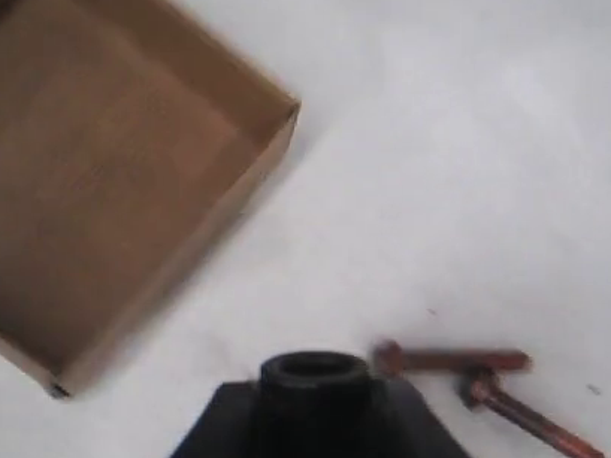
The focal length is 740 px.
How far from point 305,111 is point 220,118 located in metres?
0.068

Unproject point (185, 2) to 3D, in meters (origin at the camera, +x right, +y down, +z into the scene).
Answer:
(-0.075, -0.143, 0.466)

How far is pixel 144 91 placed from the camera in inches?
15.34

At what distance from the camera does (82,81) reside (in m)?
0.386

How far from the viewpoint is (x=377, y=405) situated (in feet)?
0.344

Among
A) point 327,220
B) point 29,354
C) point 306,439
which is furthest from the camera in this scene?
point 327,220

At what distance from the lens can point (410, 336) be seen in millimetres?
384

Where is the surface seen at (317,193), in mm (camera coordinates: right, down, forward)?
(7, -20, 416)

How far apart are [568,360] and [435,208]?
10.9 cm

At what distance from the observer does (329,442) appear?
104 millimetres

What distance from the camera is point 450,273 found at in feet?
1.335

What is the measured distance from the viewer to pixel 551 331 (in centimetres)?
40.2

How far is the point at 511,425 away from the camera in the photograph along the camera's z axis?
0.371m

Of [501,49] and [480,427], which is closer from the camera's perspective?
[480,427]

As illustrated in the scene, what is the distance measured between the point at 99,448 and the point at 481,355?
191 mm

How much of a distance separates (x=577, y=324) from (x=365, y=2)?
24.7 cm

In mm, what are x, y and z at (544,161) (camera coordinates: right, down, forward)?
(148, -42, 457)

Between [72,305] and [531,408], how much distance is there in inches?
9.17

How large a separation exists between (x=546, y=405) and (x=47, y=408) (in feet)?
0.802

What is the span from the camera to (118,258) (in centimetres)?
35.8

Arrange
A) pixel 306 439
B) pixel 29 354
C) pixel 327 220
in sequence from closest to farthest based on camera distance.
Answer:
pixel 306 439 < pixel 29 354 < pixel 327 220

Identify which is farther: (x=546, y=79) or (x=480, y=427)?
(x=546, y=79)

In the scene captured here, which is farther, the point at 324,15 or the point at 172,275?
the point at 324,15
